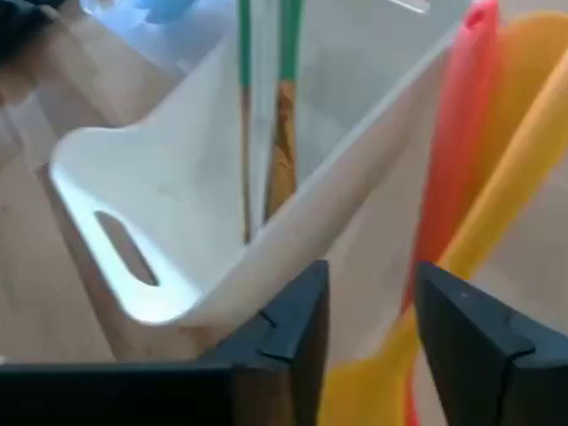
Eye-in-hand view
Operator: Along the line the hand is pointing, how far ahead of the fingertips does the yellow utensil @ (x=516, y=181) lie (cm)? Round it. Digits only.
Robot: 2
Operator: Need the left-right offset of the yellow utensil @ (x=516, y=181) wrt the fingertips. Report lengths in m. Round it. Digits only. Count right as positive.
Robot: 0.04
